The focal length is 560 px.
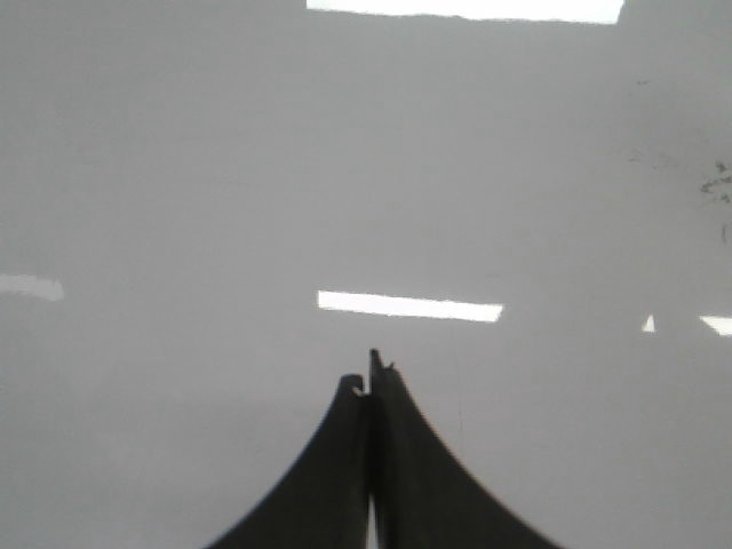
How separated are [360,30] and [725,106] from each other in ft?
0.862

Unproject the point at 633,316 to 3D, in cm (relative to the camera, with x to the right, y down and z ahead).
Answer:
(18.0, 3.6, 37.7)

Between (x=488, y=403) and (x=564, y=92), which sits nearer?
(x=488, y=403)

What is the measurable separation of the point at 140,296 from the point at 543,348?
0.885 feet

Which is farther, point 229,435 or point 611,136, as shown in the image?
point 611,136

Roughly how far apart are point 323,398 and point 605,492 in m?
0.188

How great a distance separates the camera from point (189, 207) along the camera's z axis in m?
0.386

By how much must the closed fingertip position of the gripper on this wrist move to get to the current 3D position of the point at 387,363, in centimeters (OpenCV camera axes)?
(1.3, 3.5, 25.4)

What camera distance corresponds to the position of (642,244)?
1.262 feet

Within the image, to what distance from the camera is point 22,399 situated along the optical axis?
1.201 ft

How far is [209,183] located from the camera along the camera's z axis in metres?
0.389

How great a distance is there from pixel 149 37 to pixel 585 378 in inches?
14.98

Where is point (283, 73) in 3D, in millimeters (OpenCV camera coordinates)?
(-56, -133, 401)

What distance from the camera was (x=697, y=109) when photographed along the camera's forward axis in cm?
39.9

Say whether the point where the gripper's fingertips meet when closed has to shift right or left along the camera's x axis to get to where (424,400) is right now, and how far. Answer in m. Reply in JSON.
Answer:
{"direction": "right", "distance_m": 0.038}

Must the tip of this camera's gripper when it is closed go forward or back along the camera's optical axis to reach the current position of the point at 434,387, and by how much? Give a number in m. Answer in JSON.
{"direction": "forward", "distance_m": 0.252}

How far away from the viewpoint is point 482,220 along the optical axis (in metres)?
0.386

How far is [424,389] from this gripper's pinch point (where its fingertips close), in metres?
0.260

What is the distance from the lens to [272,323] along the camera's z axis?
1.228ft

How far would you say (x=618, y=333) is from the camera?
0.375 metres

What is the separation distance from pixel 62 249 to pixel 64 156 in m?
0.066

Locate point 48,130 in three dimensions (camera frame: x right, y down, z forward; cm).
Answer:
(-21.8, -9.0, 39.4)

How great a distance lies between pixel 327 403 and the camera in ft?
1.202

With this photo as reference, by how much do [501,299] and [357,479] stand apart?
31.7 centimetres
